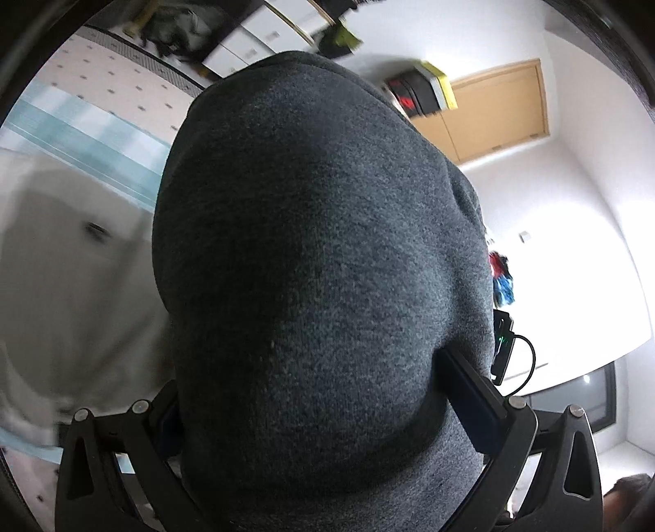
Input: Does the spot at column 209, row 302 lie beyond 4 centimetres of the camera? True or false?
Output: true
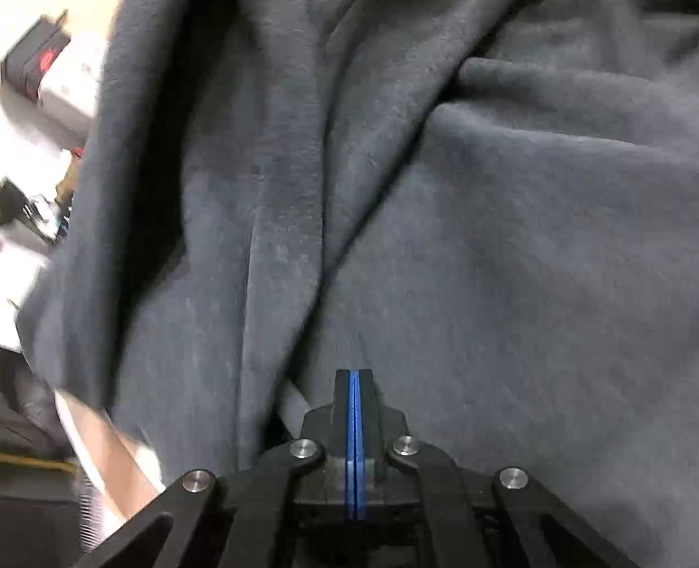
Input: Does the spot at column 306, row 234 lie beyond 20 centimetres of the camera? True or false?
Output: false
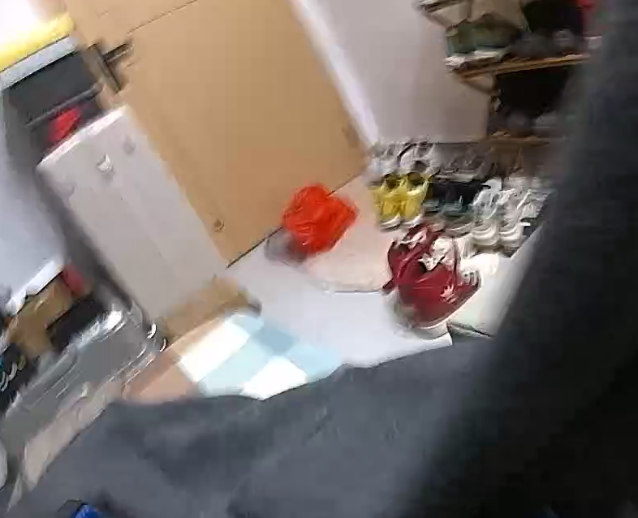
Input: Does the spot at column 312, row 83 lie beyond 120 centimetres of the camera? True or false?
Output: true
